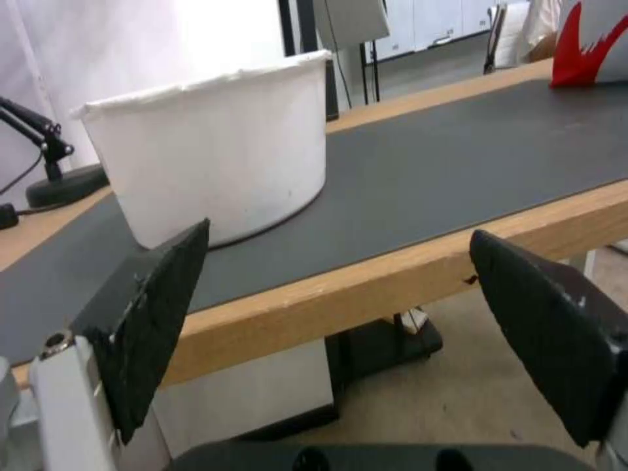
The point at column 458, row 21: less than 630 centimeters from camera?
yes
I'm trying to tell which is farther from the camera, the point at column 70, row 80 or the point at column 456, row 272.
the point at column 70, row 80
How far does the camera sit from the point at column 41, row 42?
71.4 centimeters
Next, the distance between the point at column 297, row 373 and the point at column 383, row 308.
91.5 centimeters
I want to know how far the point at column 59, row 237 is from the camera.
37.3 centimeters
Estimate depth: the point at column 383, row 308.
20.4 centimeters
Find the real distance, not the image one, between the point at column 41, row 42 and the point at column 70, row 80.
7.5 centimeters
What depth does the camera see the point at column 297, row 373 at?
106.0 centimeters
